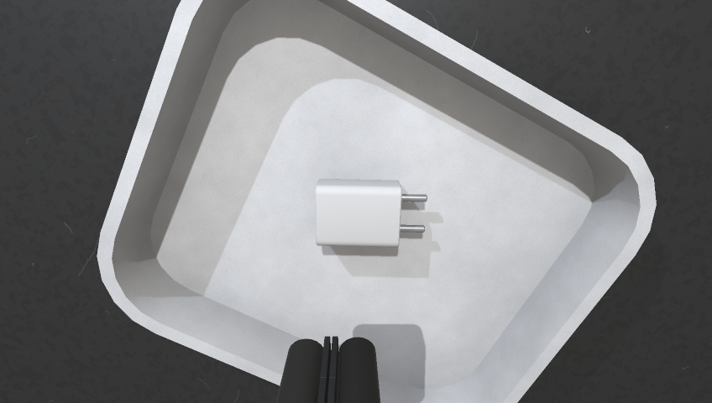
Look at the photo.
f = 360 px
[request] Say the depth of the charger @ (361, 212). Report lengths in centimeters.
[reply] 20 cm.
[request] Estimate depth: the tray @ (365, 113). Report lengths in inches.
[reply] Approximately 8 in.
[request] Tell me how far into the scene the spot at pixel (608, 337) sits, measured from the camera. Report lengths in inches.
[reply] Close to 10 in.
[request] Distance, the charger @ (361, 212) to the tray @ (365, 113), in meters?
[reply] Best guess: 0.06 m.
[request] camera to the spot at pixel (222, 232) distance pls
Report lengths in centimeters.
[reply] 23 cm, roughly.
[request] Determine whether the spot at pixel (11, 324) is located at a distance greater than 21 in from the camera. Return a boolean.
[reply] false
